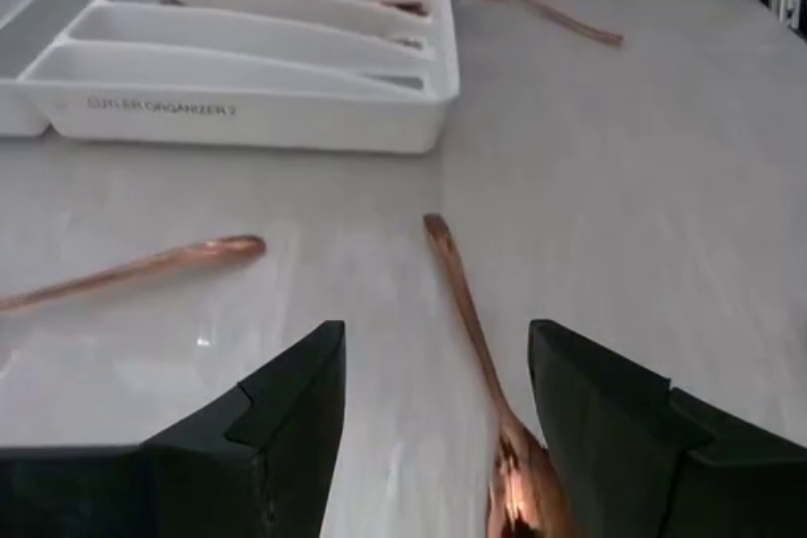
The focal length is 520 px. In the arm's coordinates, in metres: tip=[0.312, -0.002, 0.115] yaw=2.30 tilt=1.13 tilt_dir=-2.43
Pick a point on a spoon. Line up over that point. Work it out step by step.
Spoon: at (463, 308)
Spot straight below the gripper: (418, 525)
Error right in the image ≈ 0.025 m
Error up in the image ≈ 0.100 m
Image right, in the arm's axes = (cos(yaw), sin(yaw)) = (cos(2.30), sin(2.30)) = (-0.666, 0.746)
Image up, in the arm's axes = (-sin(yaw), cos(yaw)) = (-0.746, -0.666)
Move = error right × image right + error up × image up = 0.025 × (-0.666, 0.746) + 0.100 × (-0.746, -0.666) = (-0.091, -0.048) m
Goal = tip + move = (0.312, -0.002) + (-0.091, -0.048) = (0.221, -0.050) m
Distance to move = √((-0.091)² + (-0.048)²) = 0.103 m
Lined up before moving (within 0.02 m)? 0.103 ≥ 0.02, so no
